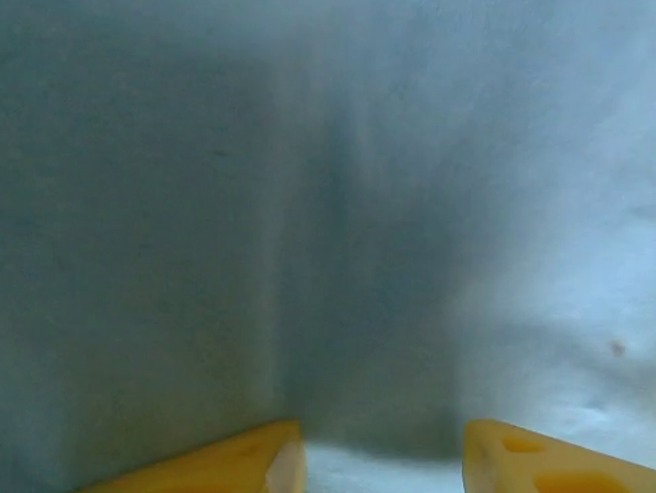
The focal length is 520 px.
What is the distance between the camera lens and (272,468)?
7.5 cm

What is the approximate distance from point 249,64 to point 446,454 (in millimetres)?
78

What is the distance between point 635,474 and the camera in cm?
6.5

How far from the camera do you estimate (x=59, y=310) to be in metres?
0.08

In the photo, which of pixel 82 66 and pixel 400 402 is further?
pixel 400 402

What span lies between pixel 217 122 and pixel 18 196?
2.9 cm

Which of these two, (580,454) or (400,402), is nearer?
(580,454)

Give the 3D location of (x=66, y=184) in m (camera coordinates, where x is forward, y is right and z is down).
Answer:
(0.076, -0.036, -0.009)

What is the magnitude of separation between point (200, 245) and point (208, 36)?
31 millimetres

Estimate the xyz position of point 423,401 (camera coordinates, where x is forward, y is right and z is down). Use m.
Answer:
(0.096, 0.018, 0.029)

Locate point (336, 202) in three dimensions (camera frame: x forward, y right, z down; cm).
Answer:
(8.4, 0.2, -0.7)

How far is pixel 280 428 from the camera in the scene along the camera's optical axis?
0.09 m

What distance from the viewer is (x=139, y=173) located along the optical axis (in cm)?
7.9

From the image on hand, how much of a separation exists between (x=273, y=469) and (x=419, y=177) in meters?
0.05

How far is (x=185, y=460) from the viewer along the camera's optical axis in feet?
0.25

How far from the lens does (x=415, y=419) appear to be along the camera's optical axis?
0.312ft

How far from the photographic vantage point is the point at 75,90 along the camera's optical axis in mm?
74

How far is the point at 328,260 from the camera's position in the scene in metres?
0.09

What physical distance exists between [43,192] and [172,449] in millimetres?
45

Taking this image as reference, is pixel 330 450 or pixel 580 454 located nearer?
pixel 580 454
